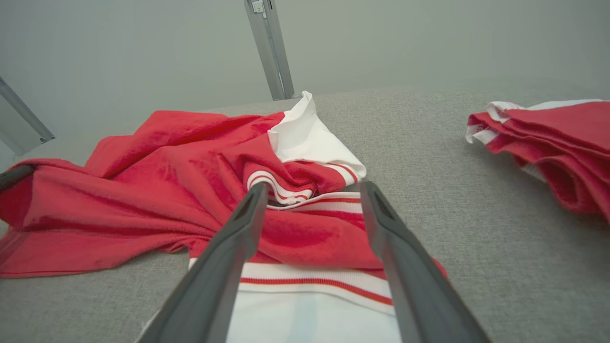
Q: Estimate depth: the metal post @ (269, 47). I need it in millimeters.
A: around 643 mm
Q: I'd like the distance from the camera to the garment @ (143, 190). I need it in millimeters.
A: around 225 mm
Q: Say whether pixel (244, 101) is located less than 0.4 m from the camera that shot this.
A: no
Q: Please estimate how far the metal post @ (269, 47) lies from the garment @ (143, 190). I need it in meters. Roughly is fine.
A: around 0.55 m
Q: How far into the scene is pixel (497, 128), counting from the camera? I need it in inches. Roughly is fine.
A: around 7 in
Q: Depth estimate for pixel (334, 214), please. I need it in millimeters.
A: around 171 mm
